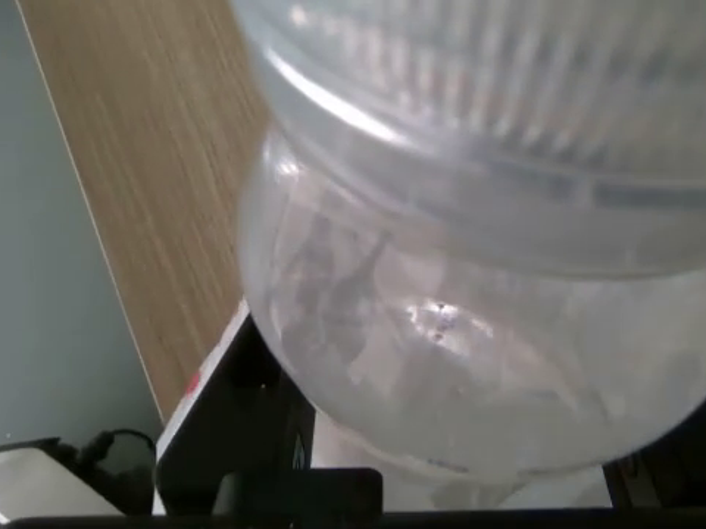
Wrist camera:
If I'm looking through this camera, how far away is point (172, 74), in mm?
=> about 301 mm
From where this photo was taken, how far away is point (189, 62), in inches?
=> about 12.0 in
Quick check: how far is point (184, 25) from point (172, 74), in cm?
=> about 3.8 cm
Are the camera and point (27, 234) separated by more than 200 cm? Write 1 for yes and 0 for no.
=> 0
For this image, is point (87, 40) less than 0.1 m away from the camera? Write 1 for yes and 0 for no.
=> 0
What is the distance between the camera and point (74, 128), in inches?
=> about 11.6 in
